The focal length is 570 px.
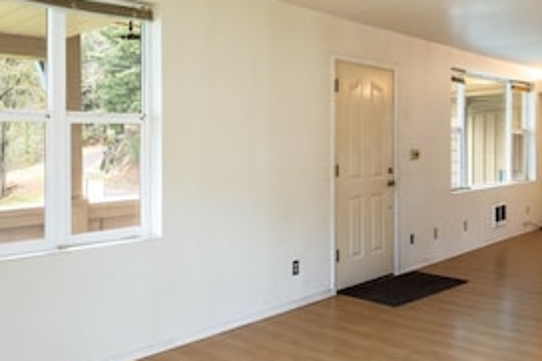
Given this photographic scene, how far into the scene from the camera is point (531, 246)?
281 inches

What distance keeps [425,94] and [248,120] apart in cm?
264

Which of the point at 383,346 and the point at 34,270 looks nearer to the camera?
the point at 34,270

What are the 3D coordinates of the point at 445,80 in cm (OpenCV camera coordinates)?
(200, -115, 629)

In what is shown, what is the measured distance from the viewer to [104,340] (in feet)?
11.4

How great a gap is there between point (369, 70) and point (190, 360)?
3074mm

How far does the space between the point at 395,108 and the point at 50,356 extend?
378cm

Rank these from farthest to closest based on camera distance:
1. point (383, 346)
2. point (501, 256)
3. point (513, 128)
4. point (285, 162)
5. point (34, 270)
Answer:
1. point (513, 128)
2. point (501, 256)
3. point (285, 162)
4. point (383, 346)
5. point (34, 270)

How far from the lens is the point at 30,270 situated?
10.3 feet

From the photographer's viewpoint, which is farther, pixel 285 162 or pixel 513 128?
pixel 513 128

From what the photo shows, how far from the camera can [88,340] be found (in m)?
3.40

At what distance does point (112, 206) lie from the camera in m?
3.59

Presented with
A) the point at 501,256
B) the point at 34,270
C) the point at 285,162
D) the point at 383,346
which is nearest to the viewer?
the point at 34,270

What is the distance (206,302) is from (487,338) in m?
1.94

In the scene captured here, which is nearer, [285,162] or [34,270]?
[34,270]

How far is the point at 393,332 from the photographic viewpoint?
404cm

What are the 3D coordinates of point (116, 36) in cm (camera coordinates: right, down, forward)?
(-95, -90, 354)

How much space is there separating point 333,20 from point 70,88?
2.41 m

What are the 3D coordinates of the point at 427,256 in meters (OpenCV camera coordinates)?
(1.71, 0.81, 6.10)

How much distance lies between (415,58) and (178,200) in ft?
10.8

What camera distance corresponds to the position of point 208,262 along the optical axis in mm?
3978

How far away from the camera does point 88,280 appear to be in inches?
133

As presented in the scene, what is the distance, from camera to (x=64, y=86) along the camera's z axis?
131 inches
